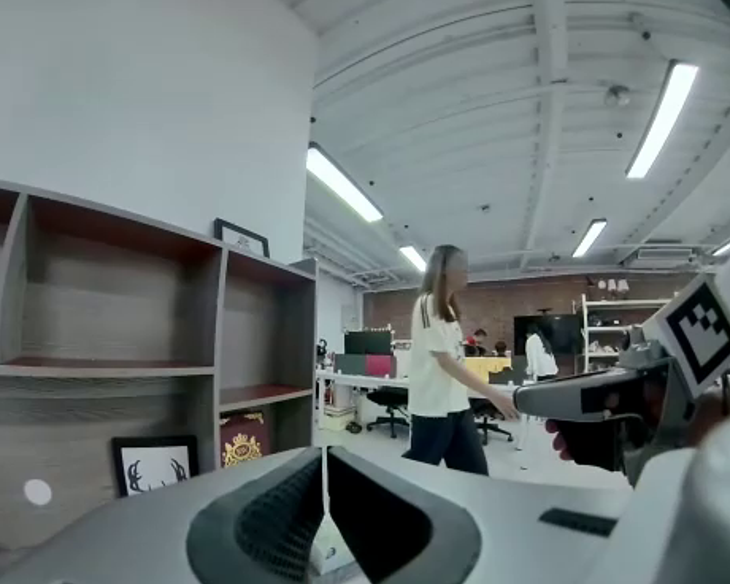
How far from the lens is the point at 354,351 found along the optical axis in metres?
2.79

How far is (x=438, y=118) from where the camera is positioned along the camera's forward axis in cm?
174.7

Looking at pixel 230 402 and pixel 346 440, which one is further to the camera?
pixel 346 440

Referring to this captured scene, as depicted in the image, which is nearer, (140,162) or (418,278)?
(140,162)

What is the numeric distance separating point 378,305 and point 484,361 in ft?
11.78

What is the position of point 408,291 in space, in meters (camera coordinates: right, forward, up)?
(0.966, 5.361, 0.024)

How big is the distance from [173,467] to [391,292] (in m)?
5.33

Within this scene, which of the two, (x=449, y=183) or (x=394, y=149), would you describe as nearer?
(x=394, y=149)

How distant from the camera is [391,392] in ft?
9.30

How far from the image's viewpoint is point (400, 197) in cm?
289.6

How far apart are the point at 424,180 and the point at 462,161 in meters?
0.46

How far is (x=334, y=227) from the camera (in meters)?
3.51

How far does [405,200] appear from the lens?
295.2cm

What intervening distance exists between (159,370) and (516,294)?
5.41 meters

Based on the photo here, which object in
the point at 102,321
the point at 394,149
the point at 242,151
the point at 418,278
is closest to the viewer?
the point at 102,321

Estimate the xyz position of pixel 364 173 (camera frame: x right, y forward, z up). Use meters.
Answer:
(0.020, 2.462, 1.254)

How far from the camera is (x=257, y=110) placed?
62.2 centimetres

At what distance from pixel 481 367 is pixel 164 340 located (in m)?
2.34

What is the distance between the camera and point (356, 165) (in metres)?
2.33

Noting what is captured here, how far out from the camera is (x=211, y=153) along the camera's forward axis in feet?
1.56

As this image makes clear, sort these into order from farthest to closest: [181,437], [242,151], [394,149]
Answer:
[394,149] → [242,151] → [181,437]

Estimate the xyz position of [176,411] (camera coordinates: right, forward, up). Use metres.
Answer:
(-0.353, 0.330, -0.225)

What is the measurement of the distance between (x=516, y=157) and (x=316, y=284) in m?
2.59
